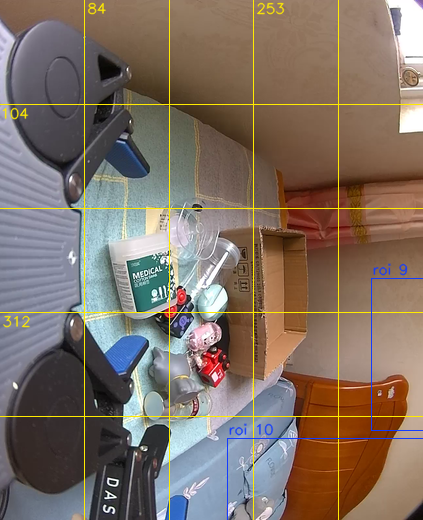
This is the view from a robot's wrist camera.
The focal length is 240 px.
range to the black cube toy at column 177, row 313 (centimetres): 29
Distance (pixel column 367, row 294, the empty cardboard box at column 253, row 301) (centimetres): 97
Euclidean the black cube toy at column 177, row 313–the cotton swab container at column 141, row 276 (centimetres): 8
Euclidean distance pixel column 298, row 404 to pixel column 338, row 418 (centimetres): 23
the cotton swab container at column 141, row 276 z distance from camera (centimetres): 23
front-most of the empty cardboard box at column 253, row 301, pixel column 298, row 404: empty cardboard box at column 253, row 301
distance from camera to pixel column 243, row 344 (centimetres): 37
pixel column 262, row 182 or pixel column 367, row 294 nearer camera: pixel column 262, row 182
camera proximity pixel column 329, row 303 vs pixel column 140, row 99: pixel column 140, row 99
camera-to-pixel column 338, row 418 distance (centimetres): 87
